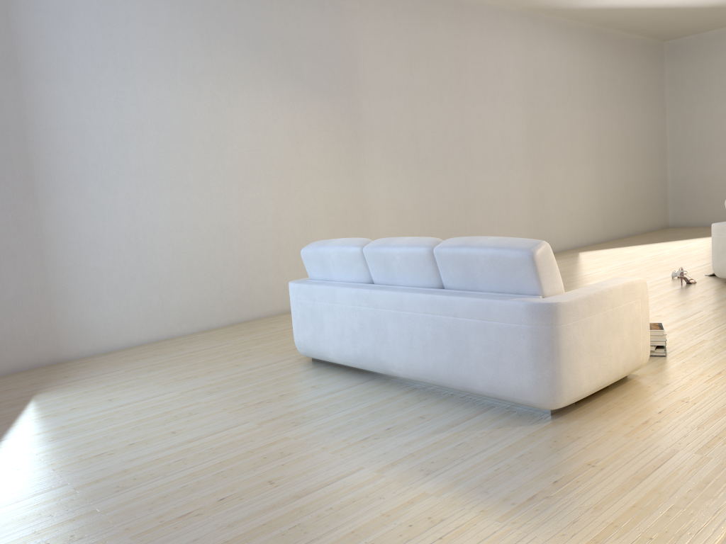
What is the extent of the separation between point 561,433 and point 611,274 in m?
4.84

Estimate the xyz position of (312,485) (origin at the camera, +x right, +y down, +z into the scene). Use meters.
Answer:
(-0.20, 0.85, 2.49)

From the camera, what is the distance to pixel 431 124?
25.7ft

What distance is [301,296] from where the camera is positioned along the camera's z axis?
4239 millimetres

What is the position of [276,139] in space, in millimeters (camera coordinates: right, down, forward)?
(-873, -1337, 6322)

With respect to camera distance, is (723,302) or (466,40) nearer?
(723,302)

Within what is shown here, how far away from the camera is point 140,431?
328cm

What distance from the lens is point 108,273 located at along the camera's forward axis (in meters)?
5.26

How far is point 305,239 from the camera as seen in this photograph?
6.61 m

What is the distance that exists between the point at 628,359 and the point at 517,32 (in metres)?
6.92

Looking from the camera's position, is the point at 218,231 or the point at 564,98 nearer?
the point at 218,231

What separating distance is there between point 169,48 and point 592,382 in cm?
453

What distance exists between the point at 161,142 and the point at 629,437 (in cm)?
447

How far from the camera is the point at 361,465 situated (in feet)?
8.66

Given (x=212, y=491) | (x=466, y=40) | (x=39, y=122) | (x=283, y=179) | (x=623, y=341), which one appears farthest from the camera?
(x=466, y=40)

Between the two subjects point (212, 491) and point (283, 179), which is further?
point (283, 179)

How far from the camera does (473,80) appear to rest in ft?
27.3

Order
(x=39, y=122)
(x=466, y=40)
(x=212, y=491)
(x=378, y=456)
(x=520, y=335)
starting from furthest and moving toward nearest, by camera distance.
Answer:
(x=466, y=40) → (x=39, y=122) → (x=520, y=335) → (x=378, y=456) → (x=212, y=491)

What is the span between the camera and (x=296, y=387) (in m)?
3.83

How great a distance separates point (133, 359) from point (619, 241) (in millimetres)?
8426

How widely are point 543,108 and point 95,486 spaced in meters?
8.51

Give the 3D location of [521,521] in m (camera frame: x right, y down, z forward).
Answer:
(0.53, 0.83, 2.09)

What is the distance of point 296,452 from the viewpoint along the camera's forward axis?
9.27 ft
